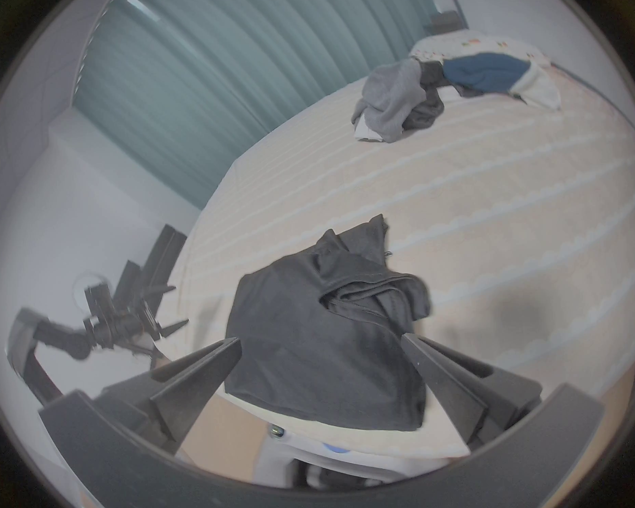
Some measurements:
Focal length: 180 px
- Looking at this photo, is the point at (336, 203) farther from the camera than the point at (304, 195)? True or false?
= False
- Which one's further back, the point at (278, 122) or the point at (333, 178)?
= point at (278, 122)
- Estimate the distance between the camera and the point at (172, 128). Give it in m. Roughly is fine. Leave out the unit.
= 1.21
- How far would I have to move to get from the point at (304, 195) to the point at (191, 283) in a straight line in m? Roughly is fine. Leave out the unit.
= 0.51
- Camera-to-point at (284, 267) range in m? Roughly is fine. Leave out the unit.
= 0.27
